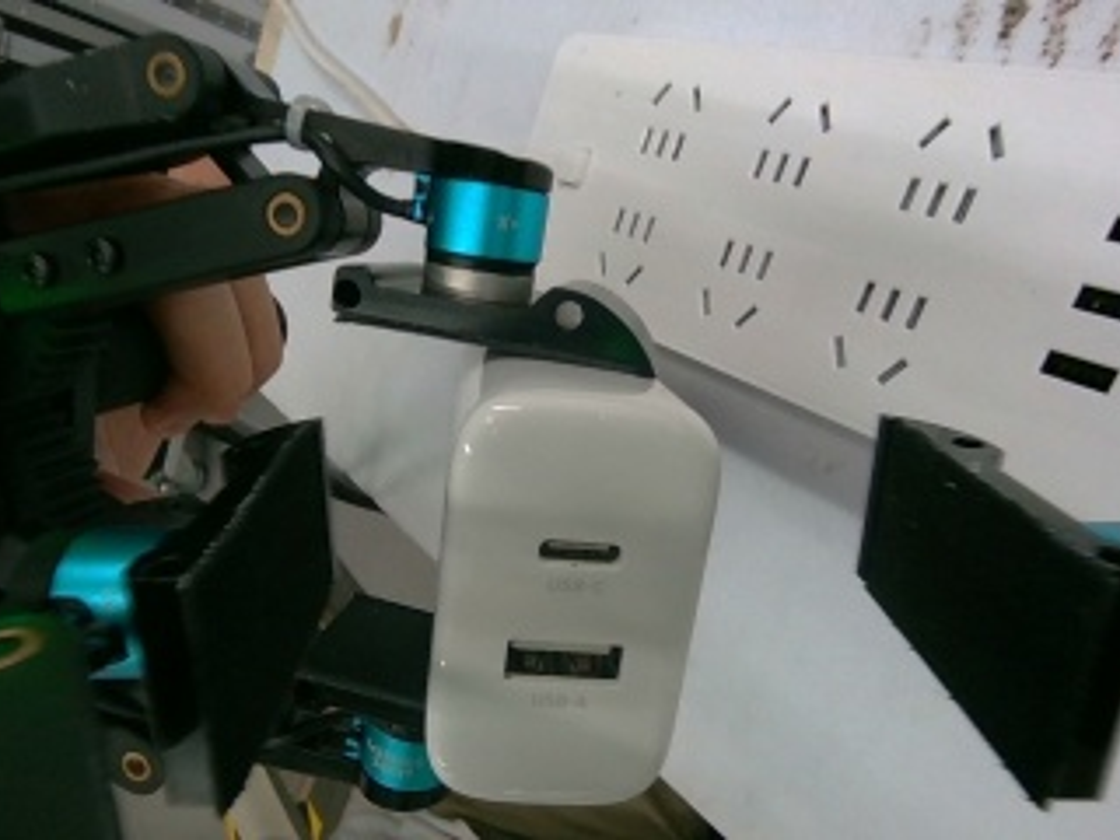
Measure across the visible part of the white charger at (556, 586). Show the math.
True span: about 2.3 cm
Edges: (442, 569), (695, 608)
Span in the image = sqrt((695 - 442)^2 + (608 - 569)^2) = 256 px
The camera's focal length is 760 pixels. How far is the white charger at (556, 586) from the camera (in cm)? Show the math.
Distance = focal length * true span / span in the image = 760 * 2.3 / 256 = 6.8 cm
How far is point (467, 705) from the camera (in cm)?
7.0
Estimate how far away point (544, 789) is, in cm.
7.1
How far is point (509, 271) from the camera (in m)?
0.078
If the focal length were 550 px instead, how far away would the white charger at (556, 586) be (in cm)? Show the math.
Distance = focal length * true span / span in the image = 550 * 2.3 / 256 = 4.9 cm
